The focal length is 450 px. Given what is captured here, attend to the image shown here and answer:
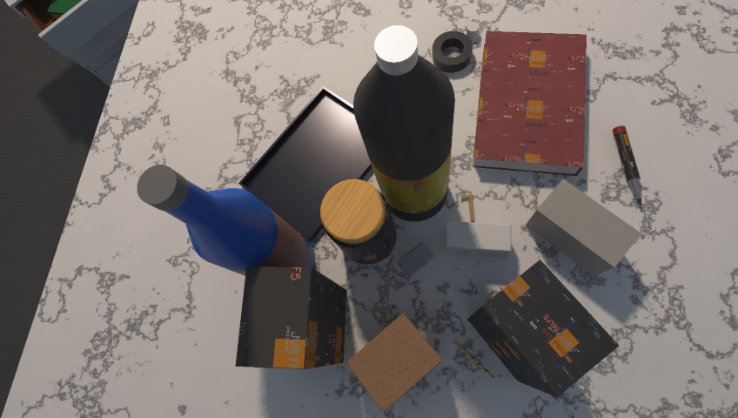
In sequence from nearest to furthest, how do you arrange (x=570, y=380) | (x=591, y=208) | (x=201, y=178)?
1. (x=570, y=380)
2. (x=591, y=208)
3. (x=201, y=178)

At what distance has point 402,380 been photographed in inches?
18.45

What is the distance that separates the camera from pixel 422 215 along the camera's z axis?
572 millimetres

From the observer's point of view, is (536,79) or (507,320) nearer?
(507,320)

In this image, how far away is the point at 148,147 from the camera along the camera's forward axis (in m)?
0.689

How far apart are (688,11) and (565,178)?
30.6 cm

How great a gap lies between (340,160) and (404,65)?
32.6cm

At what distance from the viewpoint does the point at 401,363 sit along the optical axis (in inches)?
18.65

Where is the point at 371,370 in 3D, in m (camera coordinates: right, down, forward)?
(0.002, 0.170, 0.476)

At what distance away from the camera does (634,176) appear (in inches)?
21.99

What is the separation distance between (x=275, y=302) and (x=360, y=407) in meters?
0.212

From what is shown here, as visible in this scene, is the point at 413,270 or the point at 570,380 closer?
the point at 570,380

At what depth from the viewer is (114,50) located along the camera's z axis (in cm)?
132.3

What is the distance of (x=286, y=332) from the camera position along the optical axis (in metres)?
0.403

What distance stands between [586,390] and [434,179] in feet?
0.979

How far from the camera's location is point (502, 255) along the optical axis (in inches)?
21.65

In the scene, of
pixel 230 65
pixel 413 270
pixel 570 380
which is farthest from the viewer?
pixel 230 65

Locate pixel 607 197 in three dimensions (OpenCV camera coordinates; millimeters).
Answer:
(302, -15, 571)

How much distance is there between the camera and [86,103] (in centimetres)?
153.0

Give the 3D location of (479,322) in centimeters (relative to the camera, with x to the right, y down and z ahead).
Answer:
(11.4, 11.8, 46.9)

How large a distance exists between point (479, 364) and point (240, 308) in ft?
1.018

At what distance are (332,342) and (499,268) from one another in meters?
0.226

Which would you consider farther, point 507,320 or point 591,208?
point 591,208
